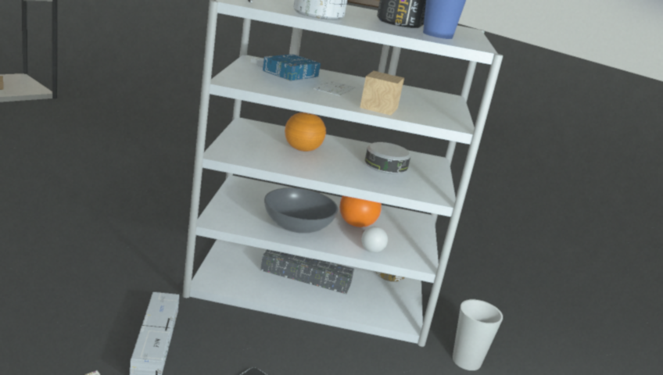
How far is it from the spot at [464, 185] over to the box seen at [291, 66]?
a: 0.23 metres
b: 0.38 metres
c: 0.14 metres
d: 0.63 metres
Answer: b
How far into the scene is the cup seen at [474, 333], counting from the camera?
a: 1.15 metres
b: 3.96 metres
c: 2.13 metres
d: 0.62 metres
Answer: a
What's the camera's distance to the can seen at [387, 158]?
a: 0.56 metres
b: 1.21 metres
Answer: b
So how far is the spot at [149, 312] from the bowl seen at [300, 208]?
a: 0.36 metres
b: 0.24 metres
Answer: a
